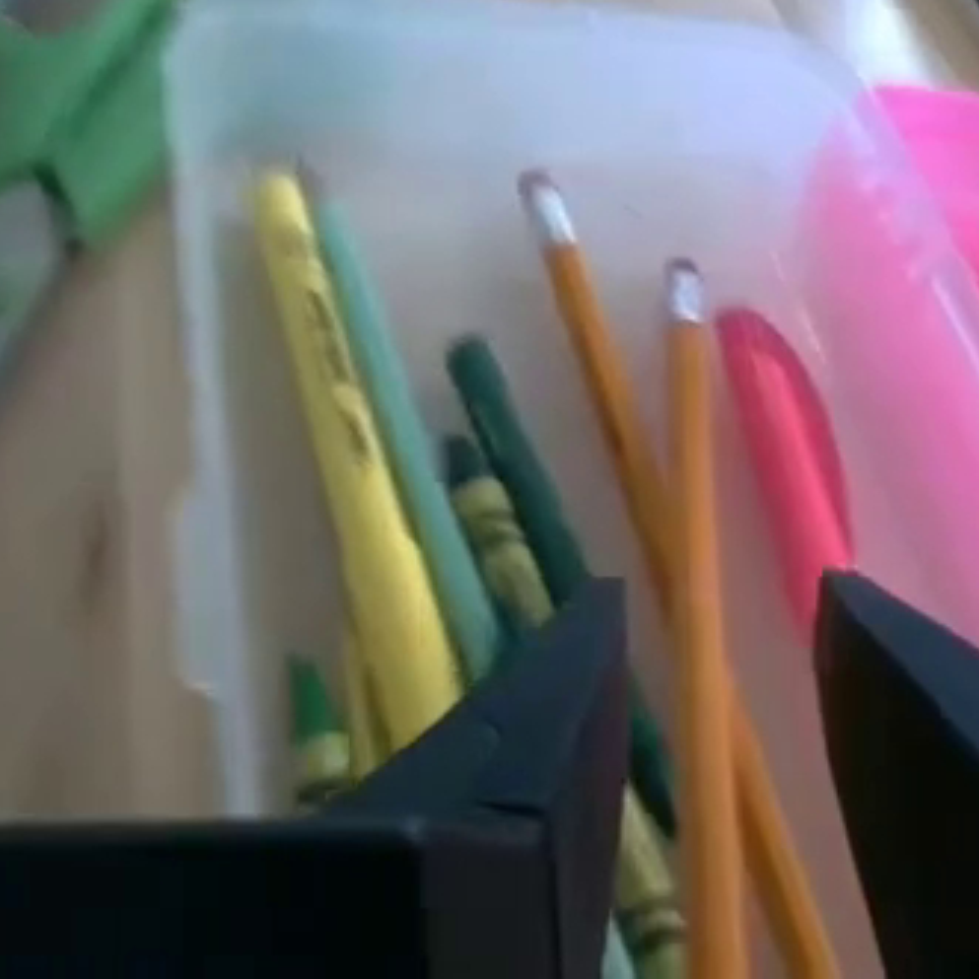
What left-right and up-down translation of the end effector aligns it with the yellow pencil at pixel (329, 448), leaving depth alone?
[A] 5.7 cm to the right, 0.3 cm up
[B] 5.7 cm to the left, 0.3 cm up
B
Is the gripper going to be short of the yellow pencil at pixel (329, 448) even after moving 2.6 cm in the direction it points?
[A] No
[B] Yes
B
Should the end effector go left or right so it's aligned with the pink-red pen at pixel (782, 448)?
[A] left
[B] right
B
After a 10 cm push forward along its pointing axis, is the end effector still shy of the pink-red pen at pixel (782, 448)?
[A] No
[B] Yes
A
